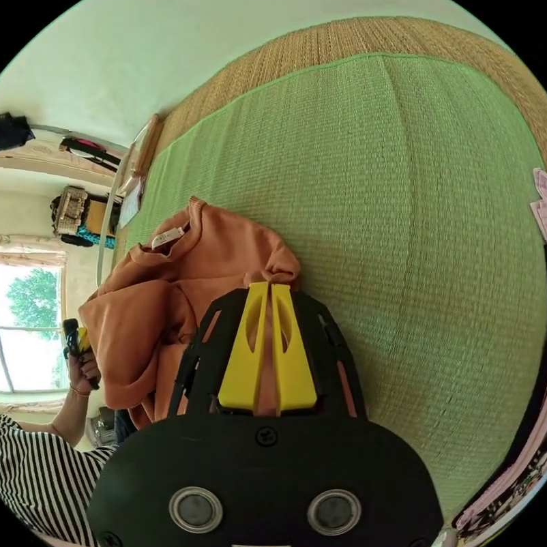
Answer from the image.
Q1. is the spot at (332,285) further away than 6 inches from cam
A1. yes

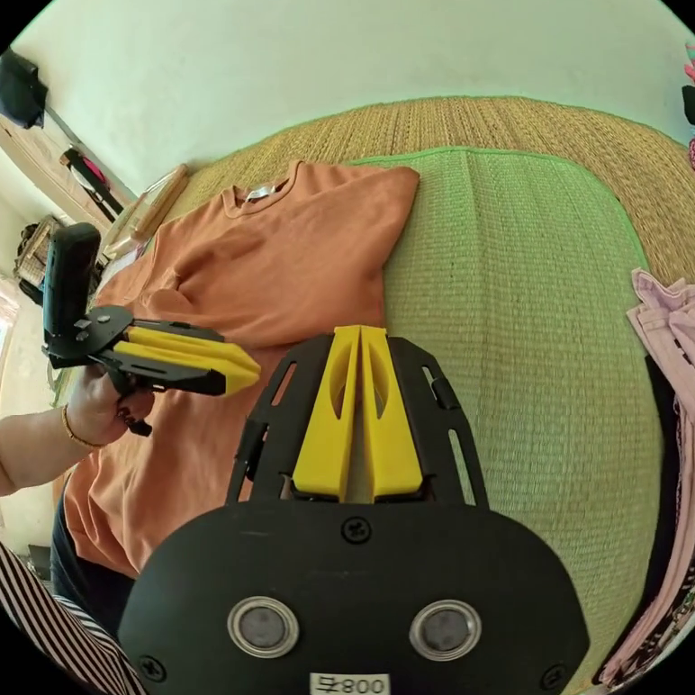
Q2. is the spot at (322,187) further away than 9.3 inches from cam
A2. yes

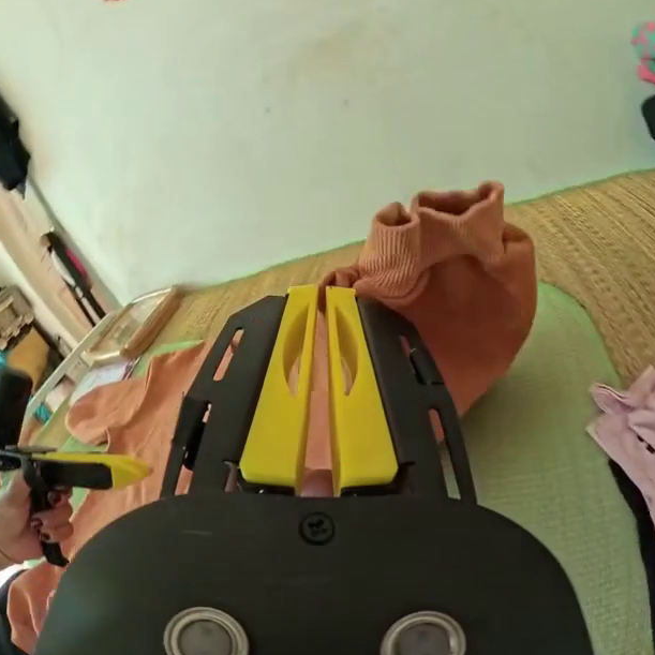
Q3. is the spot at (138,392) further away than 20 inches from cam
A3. yes

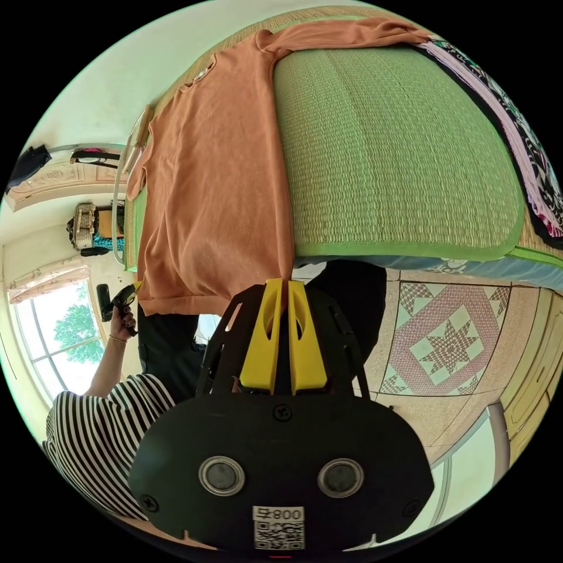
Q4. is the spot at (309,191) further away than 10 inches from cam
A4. no

